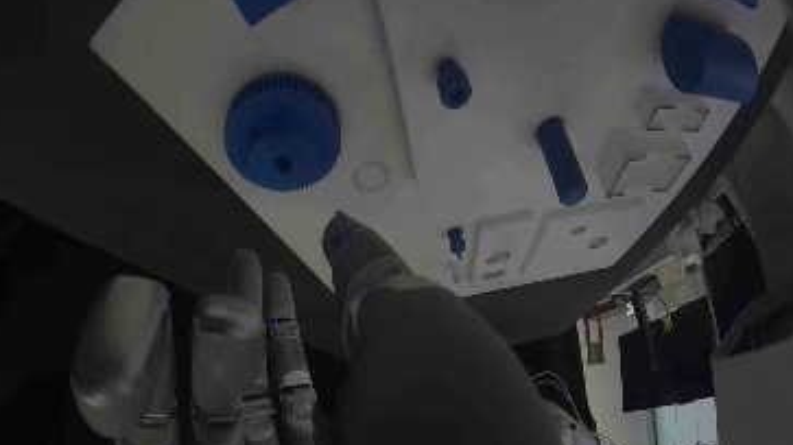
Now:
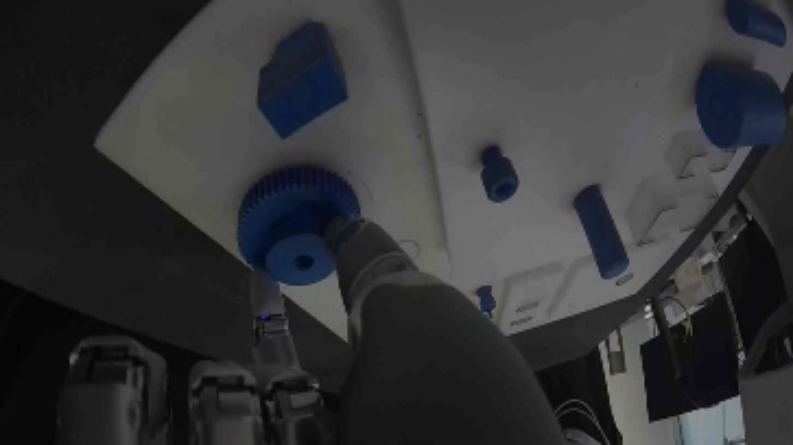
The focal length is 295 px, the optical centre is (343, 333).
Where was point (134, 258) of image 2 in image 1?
[115, 168]
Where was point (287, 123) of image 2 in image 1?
[255, 13]
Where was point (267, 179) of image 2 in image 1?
[241, 84]
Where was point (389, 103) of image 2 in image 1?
[353, 16]
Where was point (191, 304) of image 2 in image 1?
[167, 223]
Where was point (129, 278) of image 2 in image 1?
[109, 190]
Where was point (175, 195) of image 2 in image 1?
[157, 97]
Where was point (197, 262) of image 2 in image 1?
[174, 175]
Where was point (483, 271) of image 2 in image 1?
[453, 209]
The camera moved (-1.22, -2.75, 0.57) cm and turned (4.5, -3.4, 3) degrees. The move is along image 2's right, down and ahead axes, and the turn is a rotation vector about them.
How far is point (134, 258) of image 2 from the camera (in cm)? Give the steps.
Match in image 1: (115, 168)
Lens distortion: too large to triangulate
Estimated depth: about 14.9 cm
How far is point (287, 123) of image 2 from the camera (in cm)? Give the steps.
Match in image 1: (255, 13)
Lens distortion: too large to triangulate
Estimated depth: about 7.0 cm
